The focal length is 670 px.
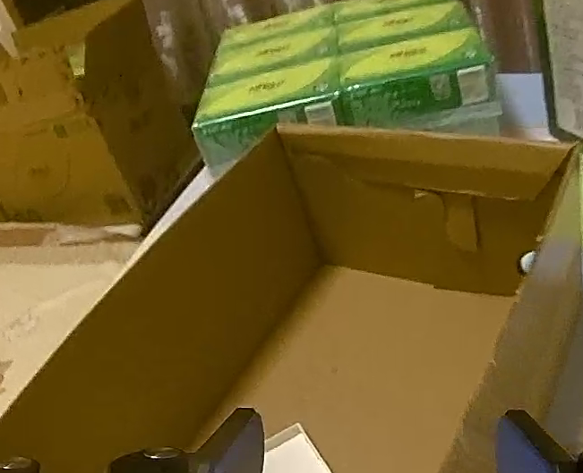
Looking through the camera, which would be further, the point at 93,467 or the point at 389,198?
the point at 389,198

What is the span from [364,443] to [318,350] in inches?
3.50

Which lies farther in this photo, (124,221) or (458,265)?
(124,221)

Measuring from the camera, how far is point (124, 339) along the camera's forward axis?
1.224 feet

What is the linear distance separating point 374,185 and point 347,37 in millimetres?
254

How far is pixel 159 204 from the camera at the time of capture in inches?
53.56

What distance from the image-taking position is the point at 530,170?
36.5cm

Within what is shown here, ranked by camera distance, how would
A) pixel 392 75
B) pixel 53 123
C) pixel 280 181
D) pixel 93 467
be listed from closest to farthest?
pixel 93 467 < pixel 280 181 < pixel 392 75 < pixel 53 123

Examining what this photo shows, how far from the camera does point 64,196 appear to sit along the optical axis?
1327 millimetres

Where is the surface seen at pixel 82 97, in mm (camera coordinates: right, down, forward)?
(-379, -248, 1150)

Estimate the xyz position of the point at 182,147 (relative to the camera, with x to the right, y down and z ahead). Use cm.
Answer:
(-23.8, -19.3, 143.2)

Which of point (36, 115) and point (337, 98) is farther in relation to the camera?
point (36, 115)

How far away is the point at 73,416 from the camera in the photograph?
1.129ft

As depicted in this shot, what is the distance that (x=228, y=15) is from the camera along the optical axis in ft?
5.789

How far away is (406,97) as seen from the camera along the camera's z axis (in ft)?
1.804

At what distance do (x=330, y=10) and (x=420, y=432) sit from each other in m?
0.501

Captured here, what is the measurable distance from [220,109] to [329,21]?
18.8 centimetres

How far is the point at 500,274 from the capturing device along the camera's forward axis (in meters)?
0.433

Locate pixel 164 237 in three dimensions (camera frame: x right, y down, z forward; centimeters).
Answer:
(-7.5, 0.0, 39.2)

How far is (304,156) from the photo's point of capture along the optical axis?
0.463m

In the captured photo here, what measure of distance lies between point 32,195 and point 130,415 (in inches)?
43.25

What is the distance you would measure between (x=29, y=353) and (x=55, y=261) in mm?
239

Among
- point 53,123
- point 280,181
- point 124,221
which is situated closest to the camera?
point 280,181
